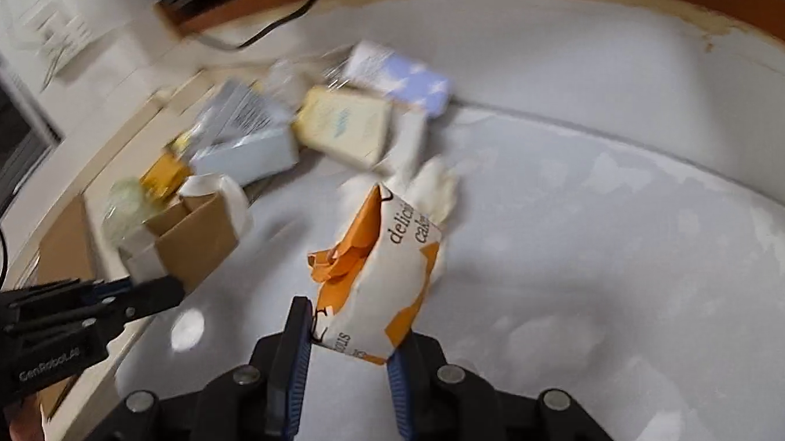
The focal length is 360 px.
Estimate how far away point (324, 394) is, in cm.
18.6
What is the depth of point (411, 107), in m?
0.236
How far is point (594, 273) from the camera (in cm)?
16.5
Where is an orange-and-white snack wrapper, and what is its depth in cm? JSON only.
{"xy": [375, 276], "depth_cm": 9.1}
